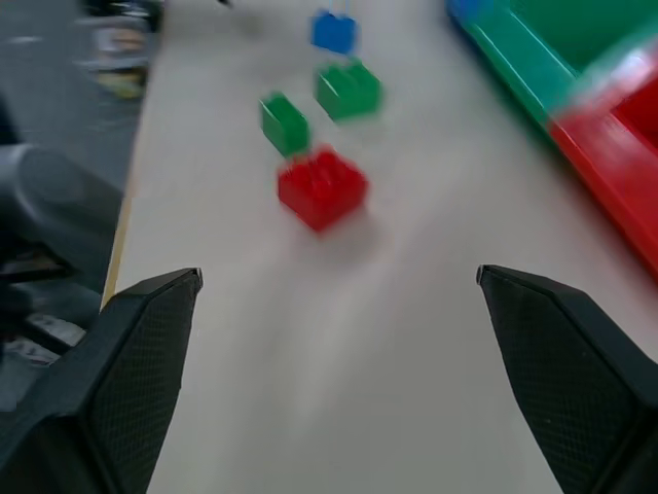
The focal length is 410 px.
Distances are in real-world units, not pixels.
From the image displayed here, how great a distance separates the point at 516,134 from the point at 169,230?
214 millimetres

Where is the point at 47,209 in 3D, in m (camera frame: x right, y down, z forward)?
(-0.245, -0.032, 0.360)

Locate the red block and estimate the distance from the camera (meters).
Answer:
[321, 187], 0.186 meters

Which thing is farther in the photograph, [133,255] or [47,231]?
[47,231]

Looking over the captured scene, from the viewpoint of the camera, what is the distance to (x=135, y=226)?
0.661ft

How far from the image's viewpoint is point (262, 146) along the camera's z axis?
0.245m

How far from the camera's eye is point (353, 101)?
0.246 metres

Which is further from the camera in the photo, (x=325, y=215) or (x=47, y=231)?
(x=47, y=231)

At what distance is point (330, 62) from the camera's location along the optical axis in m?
0.305

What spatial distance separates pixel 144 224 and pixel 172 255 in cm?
2.7

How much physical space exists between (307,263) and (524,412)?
0.394ft

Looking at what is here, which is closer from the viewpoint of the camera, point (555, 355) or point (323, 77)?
point (555, 355)

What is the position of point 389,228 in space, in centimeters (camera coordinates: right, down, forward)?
(3.3, -0.8, 20.4)

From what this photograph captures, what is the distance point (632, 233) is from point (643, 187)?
2.0 centimetres

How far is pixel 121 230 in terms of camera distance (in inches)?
7.86

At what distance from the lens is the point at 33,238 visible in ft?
1.192

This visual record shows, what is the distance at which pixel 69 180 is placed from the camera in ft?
1.253

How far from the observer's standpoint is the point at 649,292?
0.587 feet
